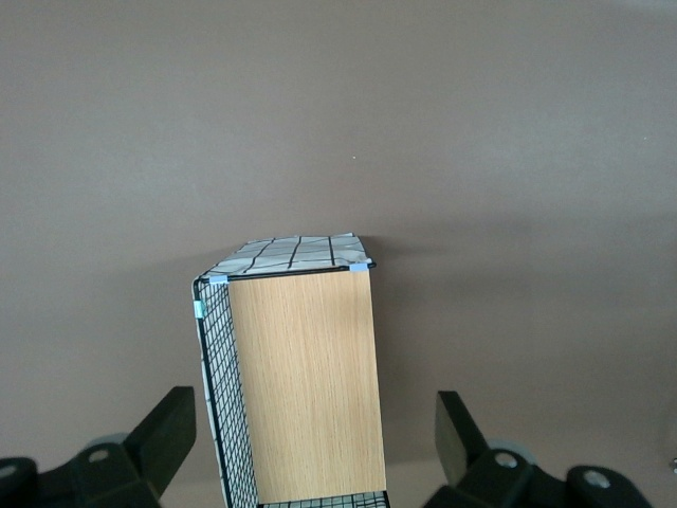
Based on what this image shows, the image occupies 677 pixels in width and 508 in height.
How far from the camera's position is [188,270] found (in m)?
0.563

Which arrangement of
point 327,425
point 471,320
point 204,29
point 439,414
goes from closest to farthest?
point 439,414, point 327,425, point 204,29, point 471,320

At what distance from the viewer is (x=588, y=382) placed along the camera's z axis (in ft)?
1.976

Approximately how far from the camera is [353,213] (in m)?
0.555

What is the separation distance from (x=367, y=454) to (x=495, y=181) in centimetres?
37.8

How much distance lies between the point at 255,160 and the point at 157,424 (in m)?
0.458

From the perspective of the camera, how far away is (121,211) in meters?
0.543

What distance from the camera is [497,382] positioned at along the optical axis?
598 millimetres

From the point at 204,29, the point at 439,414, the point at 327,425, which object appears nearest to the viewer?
the point at 439,414

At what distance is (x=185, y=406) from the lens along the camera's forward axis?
0.141 metres

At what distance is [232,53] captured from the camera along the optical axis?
517 mm

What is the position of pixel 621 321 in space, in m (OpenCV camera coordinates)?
(0.405, 0.089, 0.589)

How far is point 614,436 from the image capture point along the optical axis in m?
0.618

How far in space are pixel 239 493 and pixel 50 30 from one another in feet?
1.940

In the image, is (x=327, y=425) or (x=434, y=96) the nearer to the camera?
(x=327, y=425)

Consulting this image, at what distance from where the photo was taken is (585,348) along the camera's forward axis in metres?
0.593

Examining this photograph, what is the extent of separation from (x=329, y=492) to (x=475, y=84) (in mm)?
523

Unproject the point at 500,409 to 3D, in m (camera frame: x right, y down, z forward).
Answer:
(0.236, 0.221, 0.605)

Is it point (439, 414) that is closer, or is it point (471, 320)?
point (439, 414)

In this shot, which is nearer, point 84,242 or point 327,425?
point 327,425

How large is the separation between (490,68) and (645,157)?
0.247m

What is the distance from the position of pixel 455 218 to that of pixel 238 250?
299mm

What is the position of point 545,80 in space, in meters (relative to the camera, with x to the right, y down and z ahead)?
(0.266, -0.233, 0.532)
